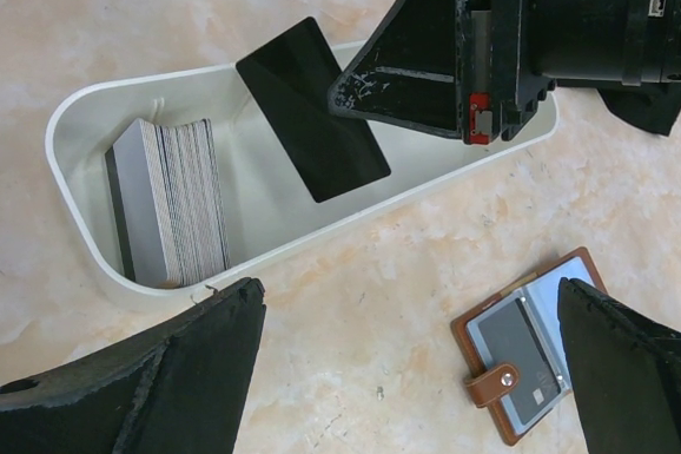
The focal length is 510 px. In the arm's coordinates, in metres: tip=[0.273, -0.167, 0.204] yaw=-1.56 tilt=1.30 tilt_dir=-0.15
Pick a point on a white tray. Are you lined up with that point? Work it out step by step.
White tray: at (281, 224)
Spot straight below the gripper: (249, 362)
Error right in the image ≈ 0.009 m
Error up in the image ≈ 0.089 m
Image right, in the arm's axes = (cos(yaw), sin(yaw)) = (cos(-1.56), sin(-1.56)) = (0.011, -1.000)
Image up, in the arm's axes = (-sin(yaw), cos(yaw)) = (1.000, 0.011)
Move = error right × image right + error up × image up = 0.009 × (0.011, -1.000) + 0.089 × (1.000, 0.011) = (0.089, -0.008) m
Target = tip + move = (0.273, -0.167) + (0.089, -0.008) = (0.362, -0.175) m
Length of the move = √(0.089² + (-0.008)²) = 0.089 m
Lined up (within 0.02 m)? 0.089 ≥ 0.02, so no
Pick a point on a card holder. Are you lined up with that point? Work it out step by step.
Card holder: at (493, 381)
Spot straight below the gripper: (249, 362)
Error right in the image ≈ 0.172 m
Error up in the image ≈ -0.003 m
Image right, in the arm's axes = (cos(yaw), sin(yaw)) = (cos(-1.56), sin(-1.56)) = (0.011, -1.000)
Image up, in the arm's axes = (-sin(yaw), cos(yaw)) = (1.000, 0.011)
Move = error right × image right + error up × image up = 0.172 × (0.011, -1.000) + (-0.003) × (1.000, 0.011) = (-0.001, -0.172) m
Target = tip + move = (0.273, -0.167) + (-0.001, -0.172) = (0.272, -0.339) m
Length of the move = √((-0.001)² + (-0.172)²) = 0.172 m
Lined up (within 0.02 m)? 0.172 ≥ 0.02, so no
